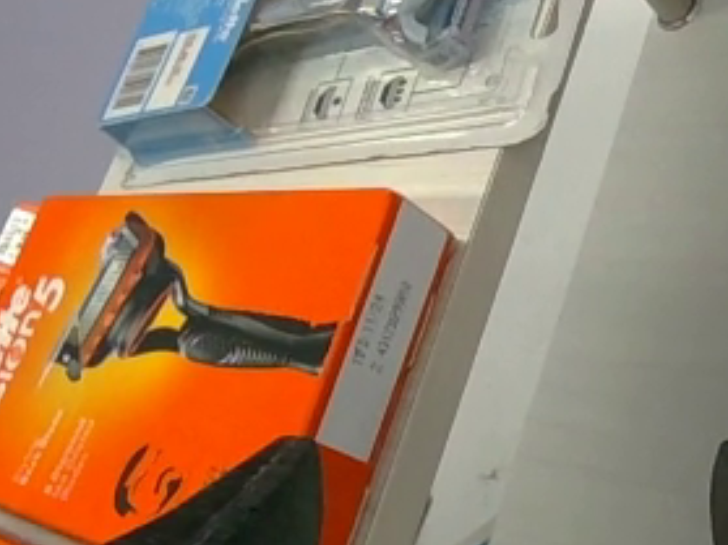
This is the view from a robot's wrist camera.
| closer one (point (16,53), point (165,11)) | Point (165,11) |
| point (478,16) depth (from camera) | 286 millimetres |
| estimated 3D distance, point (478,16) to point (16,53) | 729 millimetres |
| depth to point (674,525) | 487 millimetres |
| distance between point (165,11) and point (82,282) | 111 millimetres |
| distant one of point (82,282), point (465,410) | Point (465,410) |
